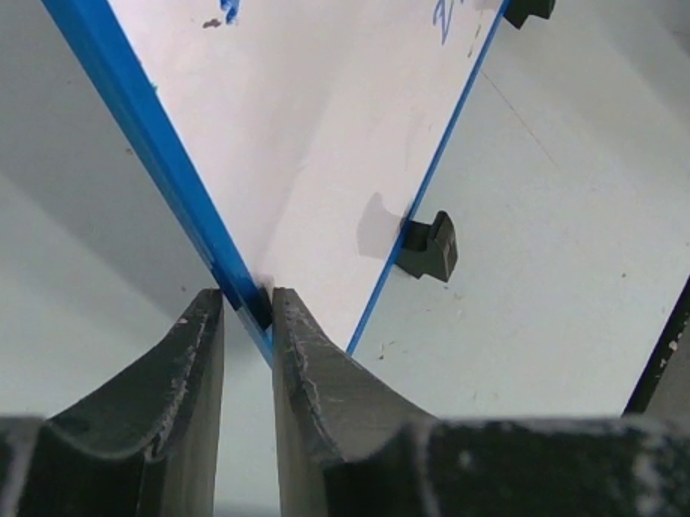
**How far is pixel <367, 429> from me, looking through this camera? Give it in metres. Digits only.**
0.075

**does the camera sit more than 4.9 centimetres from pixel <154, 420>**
Yep

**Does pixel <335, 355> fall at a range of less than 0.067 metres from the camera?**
Nope

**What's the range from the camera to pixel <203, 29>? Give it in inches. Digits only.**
3.8

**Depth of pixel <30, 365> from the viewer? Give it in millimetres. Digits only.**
196

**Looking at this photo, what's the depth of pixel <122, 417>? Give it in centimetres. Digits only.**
7.5

